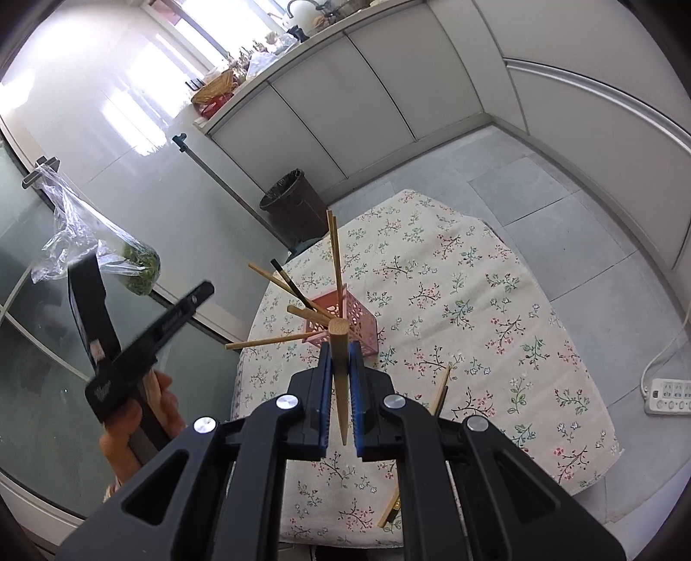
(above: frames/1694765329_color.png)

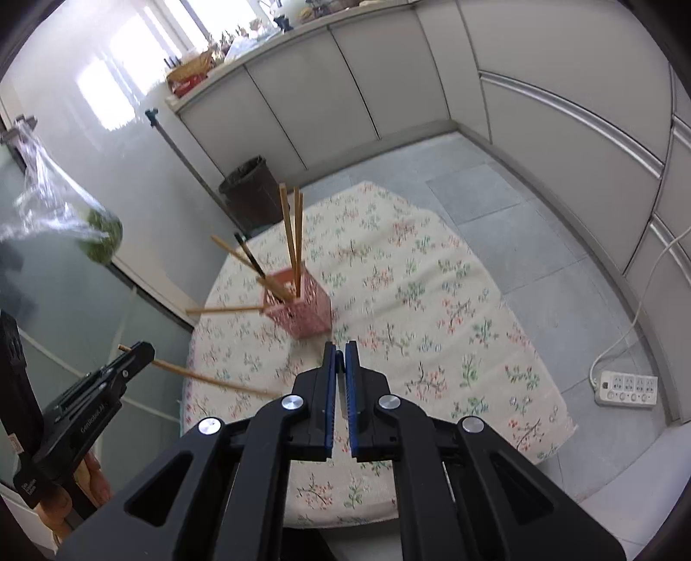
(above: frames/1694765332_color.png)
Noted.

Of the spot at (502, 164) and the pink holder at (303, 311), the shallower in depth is the pink holder at (303, 311).
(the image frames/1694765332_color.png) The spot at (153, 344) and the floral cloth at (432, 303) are 60 centimeters apart.
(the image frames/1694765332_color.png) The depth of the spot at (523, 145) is 63 centimeters.
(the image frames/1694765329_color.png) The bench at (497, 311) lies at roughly 33 centimeters from the camera.
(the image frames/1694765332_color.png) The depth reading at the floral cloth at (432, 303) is 38 centimeters.
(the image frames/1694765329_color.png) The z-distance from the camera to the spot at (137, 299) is 47 centimeters.
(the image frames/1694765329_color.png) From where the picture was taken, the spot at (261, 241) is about 115 centimeters away.
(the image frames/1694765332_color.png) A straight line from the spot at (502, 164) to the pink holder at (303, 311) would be 104 centimeters long.
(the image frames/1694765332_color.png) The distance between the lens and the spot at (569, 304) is 49 centimeters.
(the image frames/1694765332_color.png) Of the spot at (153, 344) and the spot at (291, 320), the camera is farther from the spot at (153, 344).
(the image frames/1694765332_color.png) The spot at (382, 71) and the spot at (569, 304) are 117 centimeters apart.
